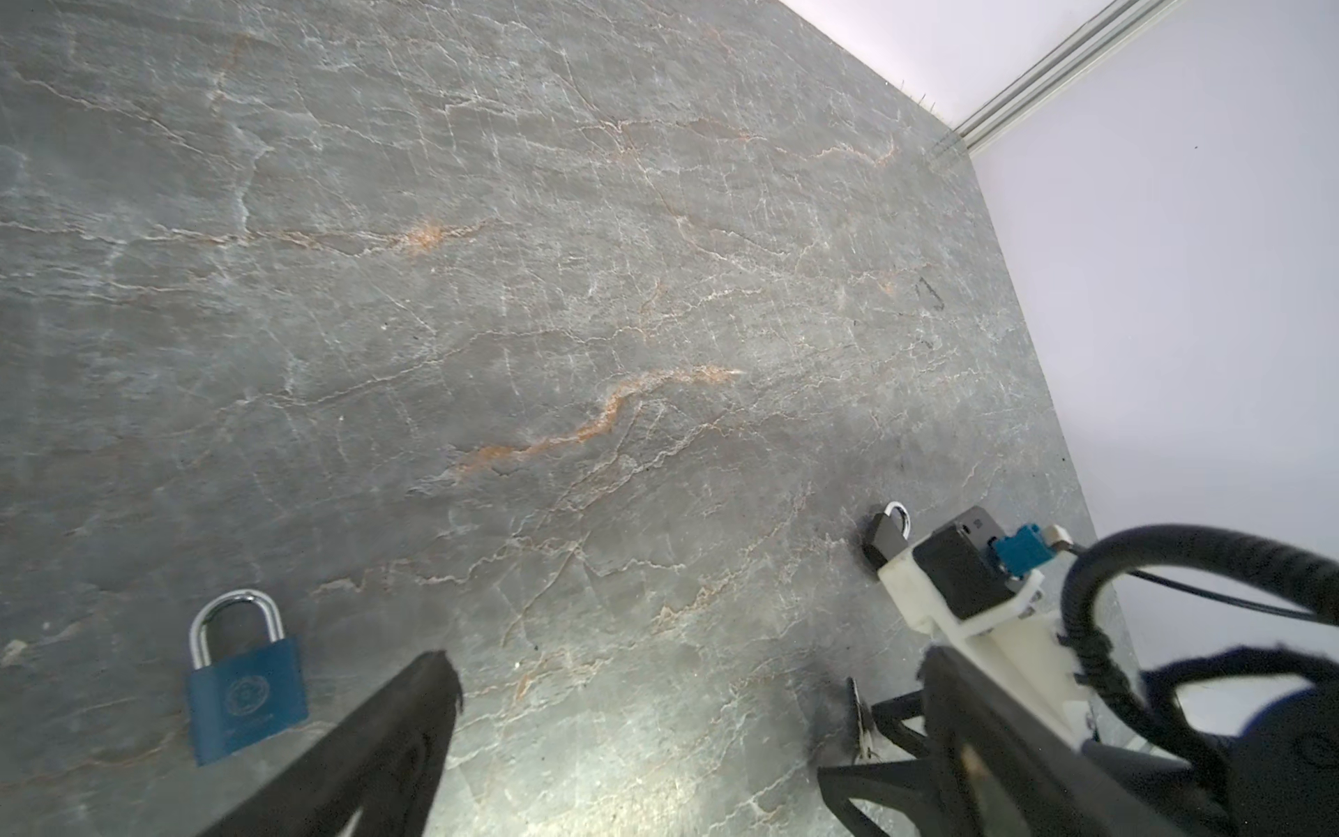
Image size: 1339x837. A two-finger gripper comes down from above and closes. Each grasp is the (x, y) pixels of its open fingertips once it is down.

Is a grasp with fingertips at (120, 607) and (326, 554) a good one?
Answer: No

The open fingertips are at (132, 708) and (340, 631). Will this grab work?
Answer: Yes

